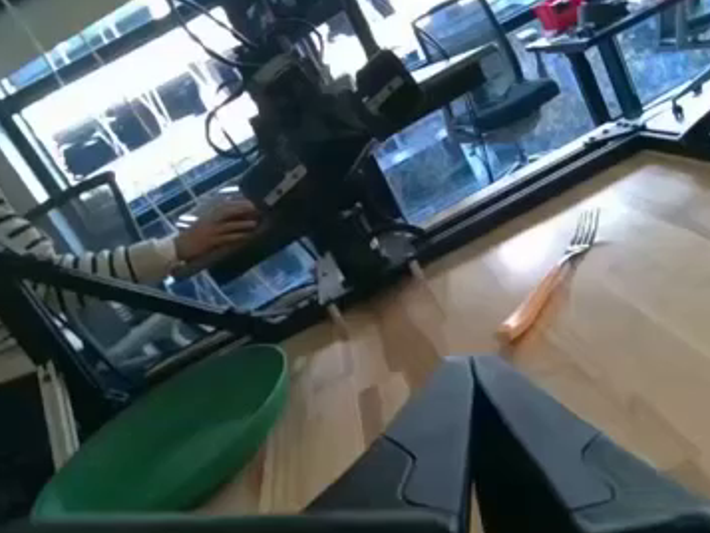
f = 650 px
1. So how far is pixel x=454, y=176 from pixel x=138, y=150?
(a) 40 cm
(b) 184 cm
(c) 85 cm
(b)
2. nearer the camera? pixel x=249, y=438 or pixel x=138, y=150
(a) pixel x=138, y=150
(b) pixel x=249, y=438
(b)
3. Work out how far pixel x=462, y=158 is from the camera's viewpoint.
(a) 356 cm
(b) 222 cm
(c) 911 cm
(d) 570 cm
(a)
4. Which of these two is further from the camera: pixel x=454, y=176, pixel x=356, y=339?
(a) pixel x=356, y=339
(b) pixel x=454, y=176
(b)
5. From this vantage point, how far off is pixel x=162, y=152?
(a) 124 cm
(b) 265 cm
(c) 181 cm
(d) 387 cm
(d)
